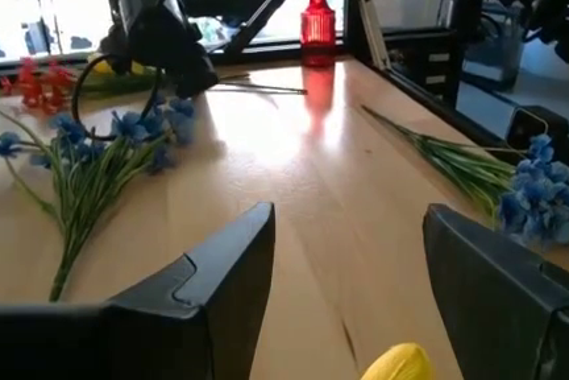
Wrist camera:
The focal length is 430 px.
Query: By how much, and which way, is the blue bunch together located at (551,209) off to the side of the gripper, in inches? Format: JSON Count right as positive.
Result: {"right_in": 6.7}
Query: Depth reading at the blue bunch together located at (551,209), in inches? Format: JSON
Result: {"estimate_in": 12.6}
